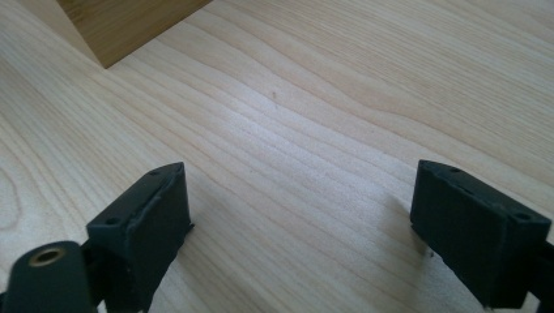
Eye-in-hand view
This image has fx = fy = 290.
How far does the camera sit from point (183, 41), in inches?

The depth is 5.8 inches.

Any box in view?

Yes.

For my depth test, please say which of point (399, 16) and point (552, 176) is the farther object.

Point (399, 16) is the farther one.

